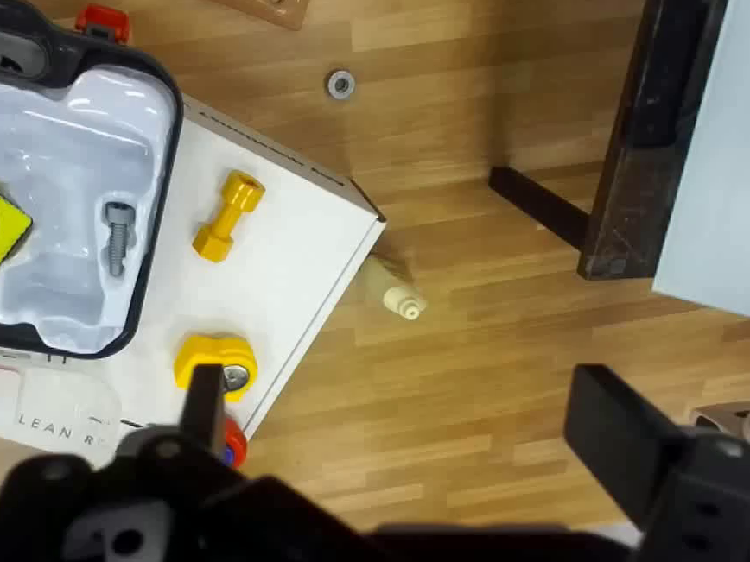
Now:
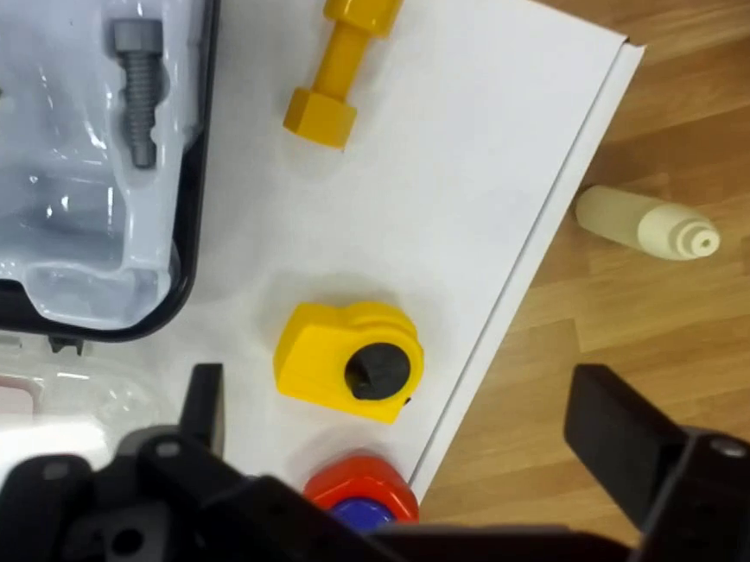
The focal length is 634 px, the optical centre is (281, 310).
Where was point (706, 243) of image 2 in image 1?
[414, 311]
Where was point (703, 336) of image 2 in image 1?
[426, 342]
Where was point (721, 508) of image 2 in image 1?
on the gripper
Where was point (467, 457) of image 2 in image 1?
[284, 404]
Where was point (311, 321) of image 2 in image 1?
[198, 350]
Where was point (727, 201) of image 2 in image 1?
[447, 269]
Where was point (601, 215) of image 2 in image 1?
[371, 278]
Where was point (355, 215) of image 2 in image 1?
[227, 288]
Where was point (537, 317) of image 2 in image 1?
[333, 325]
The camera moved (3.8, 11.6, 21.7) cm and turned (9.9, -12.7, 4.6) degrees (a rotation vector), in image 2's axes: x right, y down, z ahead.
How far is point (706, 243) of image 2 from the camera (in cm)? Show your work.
Match in image 1: (414, 311)
Lens distortion: small
Corrected for the turn = (414, 311) rotated by (-9.9, 12.7, -4.6) degrees = (578, 409)
Disparity in y = 409 - 243 = 166 px
Pixels from centre = 409 - 310 = 99 px
Depth = (focal length * move down - pixels from centre * move ahead) / disparity = (634 * 11.6 - 99 * 21.7) / 166 = (7354.4 - 2148.3) / 166 = 5206.1 / 166 = 31.4 cm
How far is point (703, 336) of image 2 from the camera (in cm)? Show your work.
Match in image 1: (426, 342)
Lens distortion: small
Corrected for the turn = (426, 342) rotated by (-9.9, 12.7, -4.6) degrees = (597, 442)
Disparity in x = 597 - 703 = -106 px
Pixels from centre = 597 - 281 = 316 px
Depth = (focal length * move right - pixels from centre * move ahead) / disparity = (634 * 3.8 - 316 * 21.7) / (-106) = (2409.2 - 6857.2) / (-106) = -4448 / (-106) = 42.0 cm
